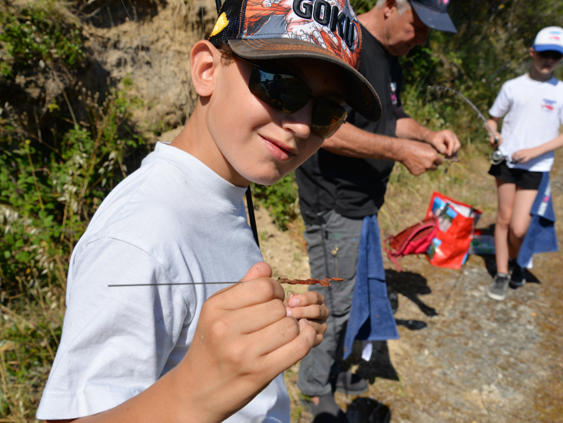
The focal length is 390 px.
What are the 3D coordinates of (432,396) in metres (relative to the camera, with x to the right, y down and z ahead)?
(1.21, 1.48, 3.08)

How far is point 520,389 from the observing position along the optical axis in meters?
3.15

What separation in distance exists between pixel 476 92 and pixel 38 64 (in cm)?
775

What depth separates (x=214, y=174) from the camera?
1128 mm

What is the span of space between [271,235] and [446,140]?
99.2 inches

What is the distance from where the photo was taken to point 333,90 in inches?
45.9

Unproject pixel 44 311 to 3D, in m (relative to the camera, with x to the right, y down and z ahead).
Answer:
(-1.74, 0.73, 2.90)

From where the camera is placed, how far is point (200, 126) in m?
1.15

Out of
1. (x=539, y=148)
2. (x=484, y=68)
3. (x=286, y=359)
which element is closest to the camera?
(x=286, y=359)

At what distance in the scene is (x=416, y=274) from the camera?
184 inches

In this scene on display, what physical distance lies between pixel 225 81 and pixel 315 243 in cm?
179

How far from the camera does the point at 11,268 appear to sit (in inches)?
118

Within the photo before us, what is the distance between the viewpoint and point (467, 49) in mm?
8585

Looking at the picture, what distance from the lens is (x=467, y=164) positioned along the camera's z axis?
7.57m

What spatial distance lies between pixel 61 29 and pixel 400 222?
15.2 feet

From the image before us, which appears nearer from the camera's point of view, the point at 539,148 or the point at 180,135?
the point at 180,135

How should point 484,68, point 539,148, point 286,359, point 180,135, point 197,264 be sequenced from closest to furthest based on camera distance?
point 286,359 < point 197,264 < point 180,135 < point 539,148 < point 484,68

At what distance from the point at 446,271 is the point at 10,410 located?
4381 mm

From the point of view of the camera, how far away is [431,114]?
23.3 feet

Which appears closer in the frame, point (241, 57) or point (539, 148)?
point (241, 57)

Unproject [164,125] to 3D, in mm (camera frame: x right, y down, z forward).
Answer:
(-1385, -1021, 4649)

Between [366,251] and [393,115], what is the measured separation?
1.00m

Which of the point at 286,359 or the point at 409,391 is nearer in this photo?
the point at 286,359
